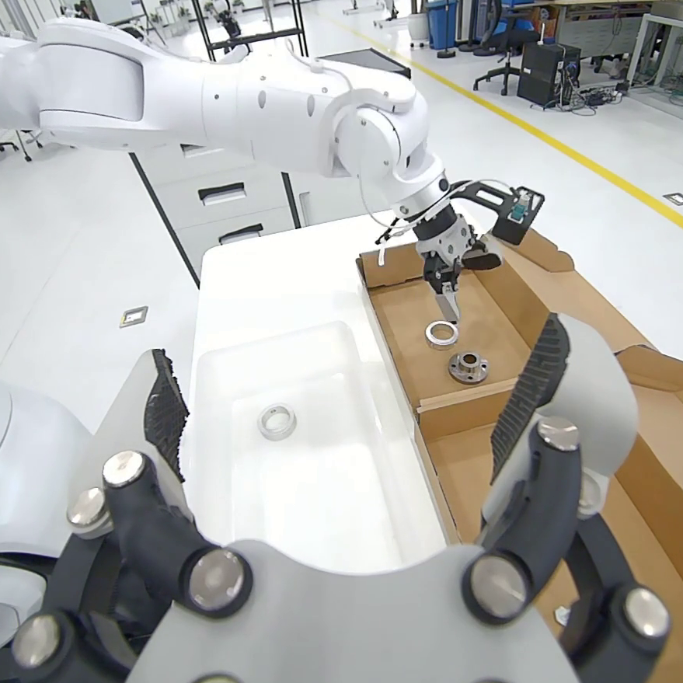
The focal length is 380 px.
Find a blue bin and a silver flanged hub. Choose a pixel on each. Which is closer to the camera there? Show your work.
Blue bin: at (440, 12), depth ≈ 441.3 cm
Silver flanged hub: at (468, 368), depth ≈ 51.8 cm
Compare the depths: 51.8 < 441.3
Answer: silver flanged hub
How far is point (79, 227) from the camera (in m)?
2.497
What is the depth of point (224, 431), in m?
0.501
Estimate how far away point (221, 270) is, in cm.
77.6
